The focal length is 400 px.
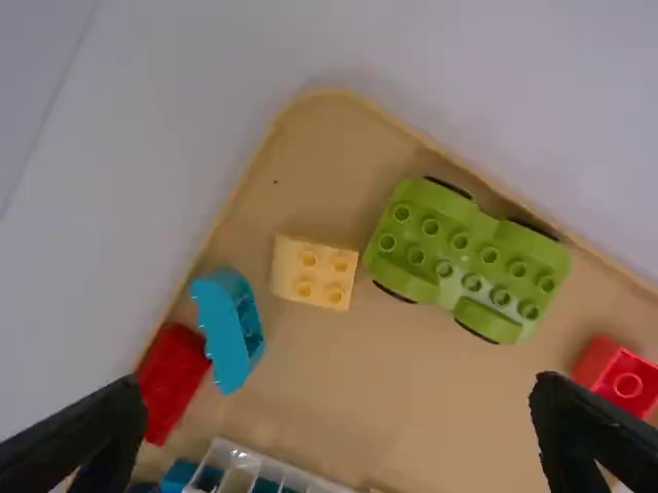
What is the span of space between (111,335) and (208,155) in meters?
0.134

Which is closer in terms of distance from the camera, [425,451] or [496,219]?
[496,219]

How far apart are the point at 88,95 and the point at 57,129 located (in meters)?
0.030

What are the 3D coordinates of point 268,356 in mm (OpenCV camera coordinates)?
(-43, 66, 249)

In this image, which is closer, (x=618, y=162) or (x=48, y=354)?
(x=618, y=162)

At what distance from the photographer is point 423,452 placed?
0.247m

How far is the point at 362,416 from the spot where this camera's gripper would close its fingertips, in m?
0.169

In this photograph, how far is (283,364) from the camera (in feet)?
0.816

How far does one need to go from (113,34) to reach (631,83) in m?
0.289

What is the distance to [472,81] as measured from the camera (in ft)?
0.712

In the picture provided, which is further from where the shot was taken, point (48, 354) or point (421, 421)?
point (48, 354)

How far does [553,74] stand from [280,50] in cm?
14.9

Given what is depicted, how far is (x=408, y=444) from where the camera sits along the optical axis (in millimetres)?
247

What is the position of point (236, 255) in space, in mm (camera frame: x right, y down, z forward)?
(-61, 3, 242)

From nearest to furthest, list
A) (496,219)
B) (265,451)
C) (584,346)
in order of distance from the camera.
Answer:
(496,219)
(584,346)
(265,451)

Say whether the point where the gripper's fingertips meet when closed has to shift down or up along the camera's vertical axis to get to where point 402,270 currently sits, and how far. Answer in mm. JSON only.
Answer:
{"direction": "up", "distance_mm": 24}

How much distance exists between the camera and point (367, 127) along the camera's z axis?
0.735ft

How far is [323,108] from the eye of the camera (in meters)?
0.225

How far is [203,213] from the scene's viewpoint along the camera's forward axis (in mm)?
242

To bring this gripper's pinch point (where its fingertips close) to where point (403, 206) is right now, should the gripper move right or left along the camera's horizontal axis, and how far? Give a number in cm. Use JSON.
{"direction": "right", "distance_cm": 3.3}

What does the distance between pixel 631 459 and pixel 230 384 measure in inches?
7.59

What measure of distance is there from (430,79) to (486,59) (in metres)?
0.031

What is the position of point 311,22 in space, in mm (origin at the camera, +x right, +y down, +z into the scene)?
(-15, -127, 221)

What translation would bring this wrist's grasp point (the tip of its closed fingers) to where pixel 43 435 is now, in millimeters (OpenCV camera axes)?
(-48, -4, -30)

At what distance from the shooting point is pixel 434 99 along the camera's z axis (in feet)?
0.722

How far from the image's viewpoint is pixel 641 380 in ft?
0.677

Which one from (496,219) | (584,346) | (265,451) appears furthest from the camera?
(265,451)
